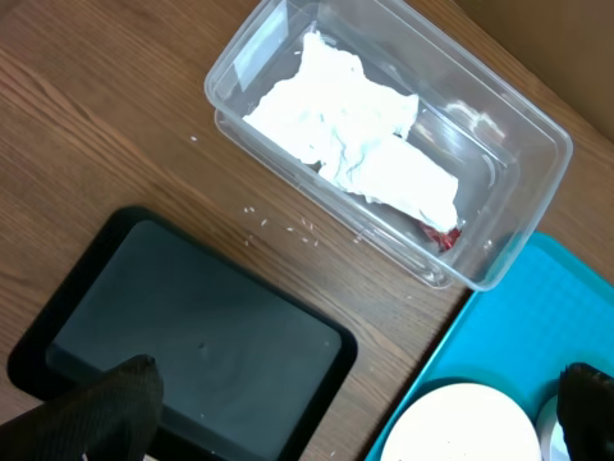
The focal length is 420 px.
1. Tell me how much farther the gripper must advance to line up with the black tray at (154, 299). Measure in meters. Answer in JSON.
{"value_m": 0.272}
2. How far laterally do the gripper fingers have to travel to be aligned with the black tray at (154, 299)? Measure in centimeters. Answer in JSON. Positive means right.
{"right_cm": -21.0}
